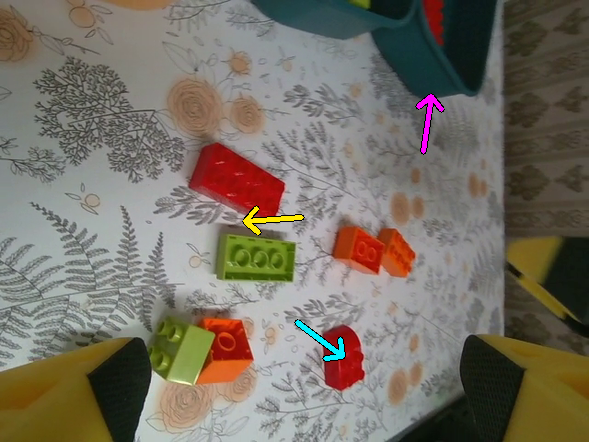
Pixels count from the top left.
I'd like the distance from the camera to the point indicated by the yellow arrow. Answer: Looks like 27.0 cm.
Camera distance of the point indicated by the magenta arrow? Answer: 42.3 cm.
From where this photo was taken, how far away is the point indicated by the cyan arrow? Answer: Estimated at 31.5 cm.
